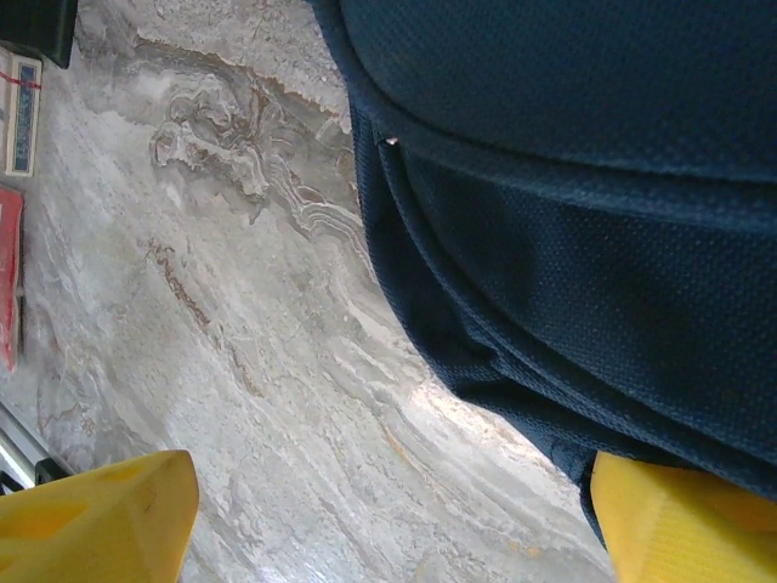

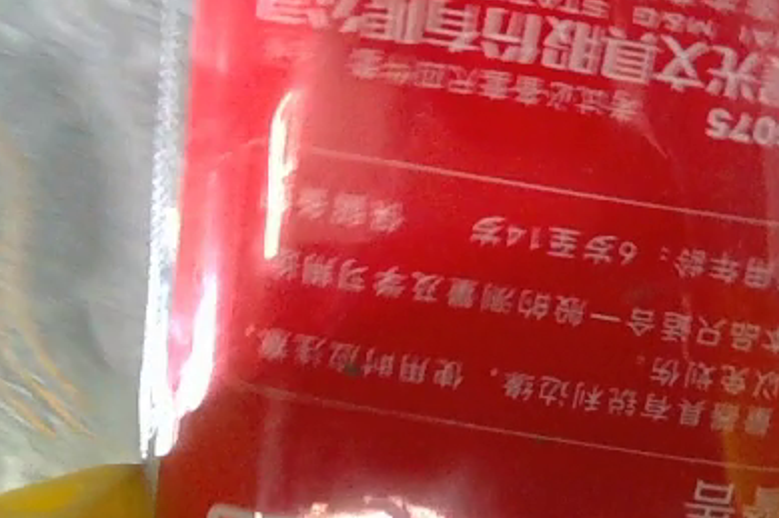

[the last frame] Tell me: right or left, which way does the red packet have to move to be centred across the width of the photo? left
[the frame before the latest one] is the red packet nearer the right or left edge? left
